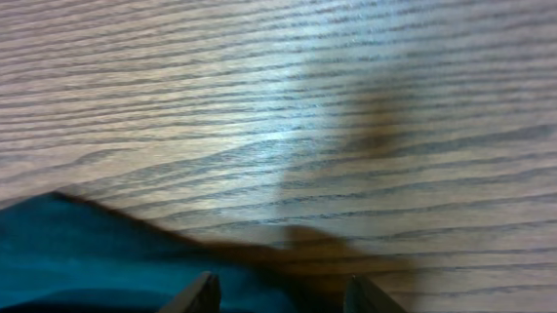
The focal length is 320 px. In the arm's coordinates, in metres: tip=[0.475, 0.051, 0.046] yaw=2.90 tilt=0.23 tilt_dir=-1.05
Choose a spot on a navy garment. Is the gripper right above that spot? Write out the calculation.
Navy garment: at (79, 271)
Going straight down, the gripper lands at: (300, 220)
Gap right in the picture ≈ -0.114 m
Gap up in the picture ≈ -0.034 m
Picture right, in the arm's axes = (cos(yaw), sin(yaw)) = (cos(2.90), sin(2.90)) = (-0.971, 0.239)
Picture up, in the arm's axes = (-sin(yaw), cos(yaw)) = (-0.239, -0.971)
Move = gap right × picture right + gap up × picture up = -0.114 × (-0.971, 0.239) + (-0.034) × (-0.239, -0.971) = (0.119, 0.006) m
Target = tip + move = (0.475, 0.051) + (0.119, 0.006) = (0.594, 0.057) m
Distance to move = √(0.119² + 0.006²) = 0.119 m
Lined up (within 0.02 m)? 0.119 ≥ 0.02, so no
